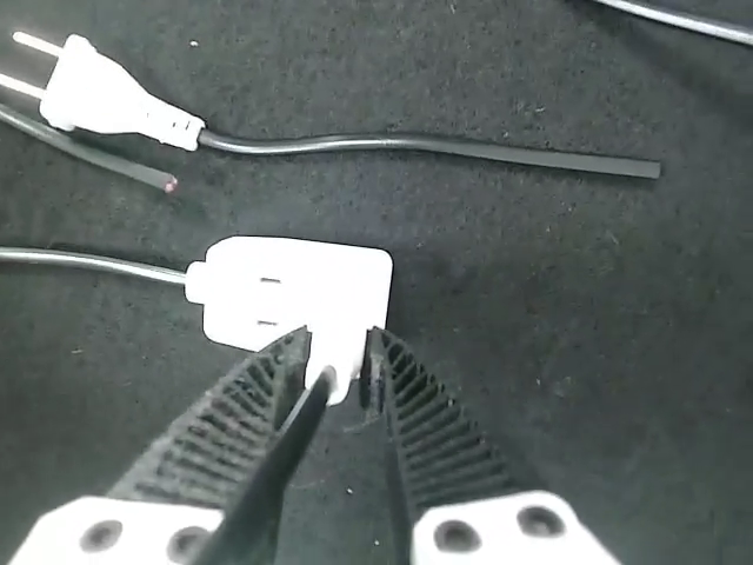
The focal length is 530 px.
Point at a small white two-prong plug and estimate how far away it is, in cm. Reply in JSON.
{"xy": [92, 94], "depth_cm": 13.5}
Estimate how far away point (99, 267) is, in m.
0.152
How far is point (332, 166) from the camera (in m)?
0.147
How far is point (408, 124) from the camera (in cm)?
14.5
